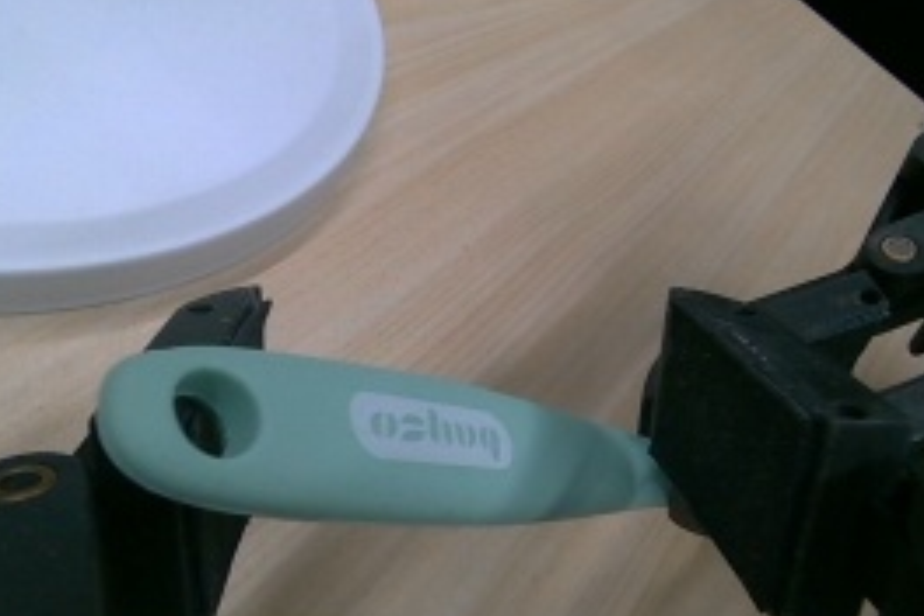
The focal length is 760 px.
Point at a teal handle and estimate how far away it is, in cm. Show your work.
Location: (341, 442)
Edge pixels: (374, 519), (392, 373)
Span in the image = √((392 - 374)² + (519 - 373)²) = 147 px
Physical span ≈ 1.5 cm
Depth = focal length × physical span / span in the image = 760 × 1.5 / 147 = 7.8 cm
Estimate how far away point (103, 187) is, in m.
0.152
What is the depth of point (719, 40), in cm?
34.3
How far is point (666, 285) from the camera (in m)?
0.227
